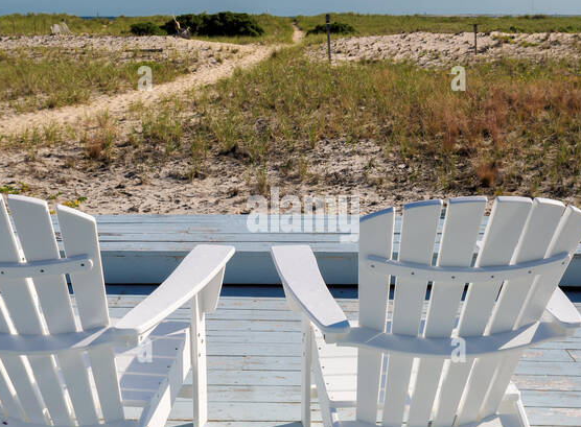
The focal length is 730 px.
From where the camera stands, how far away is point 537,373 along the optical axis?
9.05ft

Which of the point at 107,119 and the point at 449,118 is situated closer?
the point at 449,118

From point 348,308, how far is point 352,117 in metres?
6.74

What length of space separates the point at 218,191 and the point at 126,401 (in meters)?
5.61

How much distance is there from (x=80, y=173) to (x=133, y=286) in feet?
16.3

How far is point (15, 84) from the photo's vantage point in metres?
14.0

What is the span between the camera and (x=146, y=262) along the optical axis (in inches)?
144

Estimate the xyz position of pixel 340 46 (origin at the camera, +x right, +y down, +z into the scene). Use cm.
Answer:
(161, -538, 2413)

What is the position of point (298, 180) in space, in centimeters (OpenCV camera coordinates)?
(8, -34, 773)

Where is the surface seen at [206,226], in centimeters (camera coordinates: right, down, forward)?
(-45, 7, 396)

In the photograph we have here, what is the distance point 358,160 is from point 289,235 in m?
4.60

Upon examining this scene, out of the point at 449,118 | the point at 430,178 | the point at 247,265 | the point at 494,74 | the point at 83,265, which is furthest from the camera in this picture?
the point at 494,74

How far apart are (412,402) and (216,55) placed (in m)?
19.9

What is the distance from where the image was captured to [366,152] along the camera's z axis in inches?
333

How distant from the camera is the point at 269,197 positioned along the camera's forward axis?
7.25 m

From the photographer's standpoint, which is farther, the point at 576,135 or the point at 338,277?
the point at 576,135

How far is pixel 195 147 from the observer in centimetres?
881

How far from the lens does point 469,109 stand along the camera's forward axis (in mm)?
9705

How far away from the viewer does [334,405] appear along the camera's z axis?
6.54ft

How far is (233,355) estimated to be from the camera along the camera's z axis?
2.93 m

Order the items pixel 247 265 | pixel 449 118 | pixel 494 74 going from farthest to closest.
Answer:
pixel 494 74, pixel 449 118, pixel 247 265

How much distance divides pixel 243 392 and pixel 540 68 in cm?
1482

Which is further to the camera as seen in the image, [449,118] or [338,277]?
[449,118]
